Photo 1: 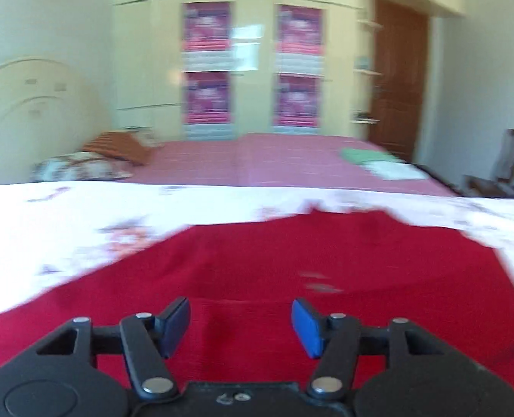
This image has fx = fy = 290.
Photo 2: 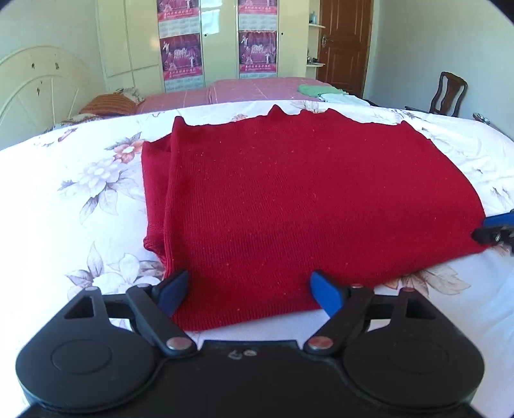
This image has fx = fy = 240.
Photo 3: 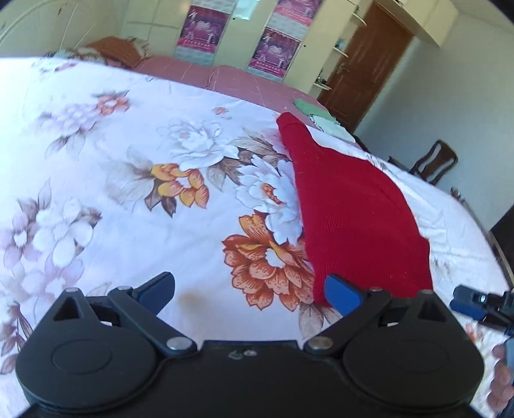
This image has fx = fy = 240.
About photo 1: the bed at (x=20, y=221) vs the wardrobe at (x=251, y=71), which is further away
wardrobe

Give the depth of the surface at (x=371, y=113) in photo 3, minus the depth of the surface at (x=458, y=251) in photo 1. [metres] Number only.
2.67

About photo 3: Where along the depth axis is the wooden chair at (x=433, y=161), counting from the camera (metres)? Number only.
2.01

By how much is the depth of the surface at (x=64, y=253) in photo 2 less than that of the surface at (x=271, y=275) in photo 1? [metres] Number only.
0.11

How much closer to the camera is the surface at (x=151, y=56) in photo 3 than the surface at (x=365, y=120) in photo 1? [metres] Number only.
1.35

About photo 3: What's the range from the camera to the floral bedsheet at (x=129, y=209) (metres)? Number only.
0.18

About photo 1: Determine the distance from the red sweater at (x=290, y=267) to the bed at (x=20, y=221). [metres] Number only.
0.38

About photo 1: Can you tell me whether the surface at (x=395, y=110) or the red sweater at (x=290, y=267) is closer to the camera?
red sweater at (x=290, y=267)

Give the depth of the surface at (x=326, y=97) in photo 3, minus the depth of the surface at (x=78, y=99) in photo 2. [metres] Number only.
1.58

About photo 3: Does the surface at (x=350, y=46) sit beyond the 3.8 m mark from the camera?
no

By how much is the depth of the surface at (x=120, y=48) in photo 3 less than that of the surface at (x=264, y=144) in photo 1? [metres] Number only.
0.64

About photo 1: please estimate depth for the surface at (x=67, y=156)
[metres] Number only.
1.12

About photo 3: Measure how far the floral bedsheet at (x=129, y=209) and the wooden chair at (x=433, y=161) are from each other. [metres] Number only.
2.88

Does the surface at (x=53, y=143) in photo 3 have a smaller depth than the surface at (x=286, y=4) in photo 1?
yes

